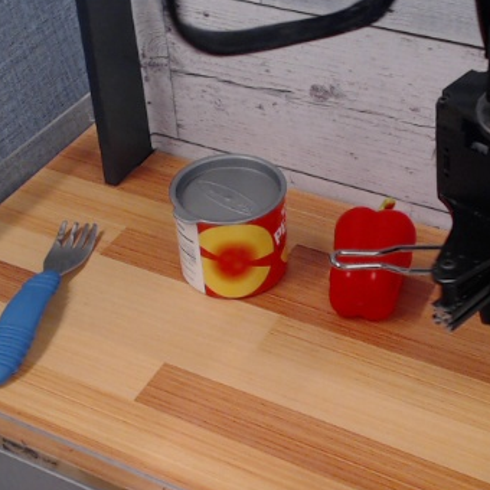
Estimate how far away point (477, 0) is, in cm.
29.2
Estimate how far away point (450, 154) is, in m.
0.34
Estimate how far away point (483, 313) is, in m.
0.39
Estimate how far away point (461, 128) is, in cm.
32.8
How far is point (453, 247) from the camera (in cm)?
33.4
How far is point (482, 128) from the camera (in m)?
0.32
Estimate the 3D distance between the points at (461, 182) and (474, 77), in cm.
4.0
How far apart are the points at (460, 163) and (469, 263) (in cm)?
4.2
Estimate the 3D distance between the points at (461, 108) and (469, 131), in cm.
0.9
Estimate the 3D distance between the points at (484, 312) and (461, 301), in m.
0.05
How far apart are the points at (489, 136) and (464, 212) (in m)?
0.04
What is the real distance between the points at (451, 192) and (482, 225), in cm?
2.3
